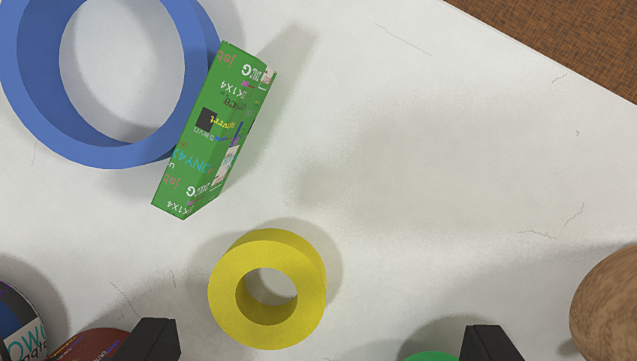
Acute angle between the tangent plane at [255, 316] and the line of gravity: 0°
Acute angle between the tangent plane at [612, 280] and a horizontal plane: 84°
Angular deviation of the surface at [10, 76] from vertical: 90°
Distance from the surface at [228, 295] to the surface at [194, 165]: 76 mm
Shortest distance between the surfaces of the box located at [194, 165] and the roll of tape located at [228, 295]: 25 mm
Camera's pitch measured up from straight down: 11°
